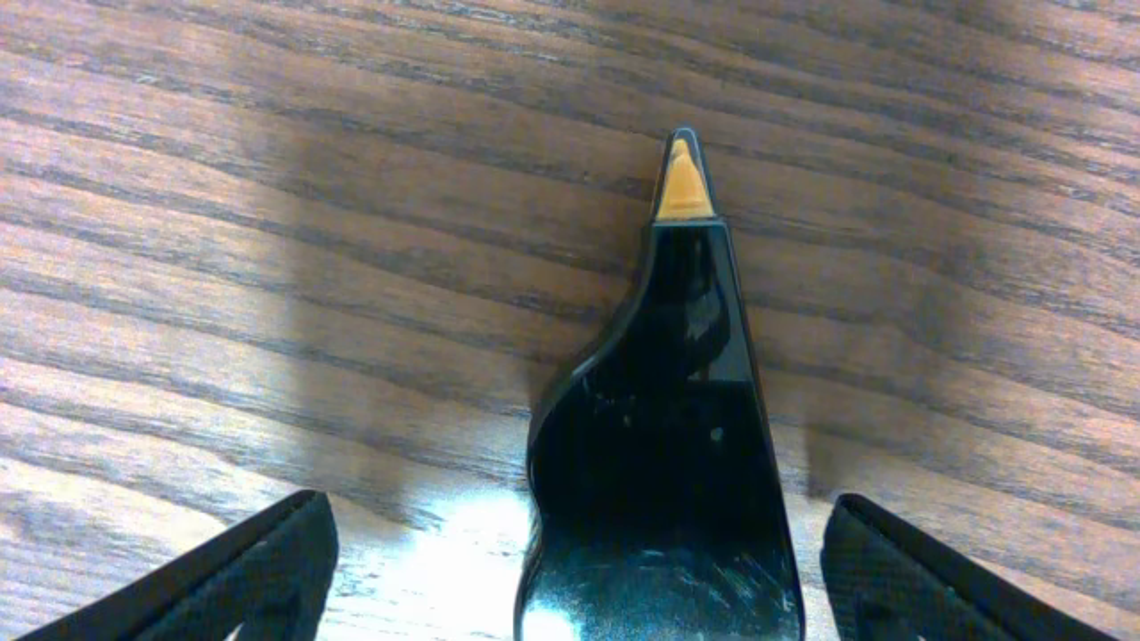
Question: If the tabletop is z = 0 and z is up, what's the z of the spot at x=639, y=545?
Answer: Its height is 17 mm.

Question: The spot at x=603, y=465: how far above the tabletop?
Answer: It's 16 mm up.

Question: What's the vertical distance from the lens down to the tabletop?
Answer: The camera is at 96 mm.

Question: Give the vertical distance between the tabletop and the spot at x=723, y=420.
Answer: It's 16 mm up.

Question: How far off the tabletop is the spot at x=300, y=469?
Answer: Its height is 0 mm.

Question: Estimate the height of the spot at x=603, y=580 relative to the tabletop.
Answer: It's 17 mm up.

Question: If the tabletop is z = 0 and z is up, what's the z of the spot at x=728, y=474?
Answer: Its height is 16 mm.

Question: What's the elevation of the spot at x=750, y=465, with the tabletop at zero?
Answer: Its height is 16 mm.

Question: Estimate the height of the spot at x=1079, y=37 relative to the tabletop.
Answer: It's 0 mm up.

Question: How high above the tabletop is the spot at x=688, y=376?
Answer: Its height is 15 mm.

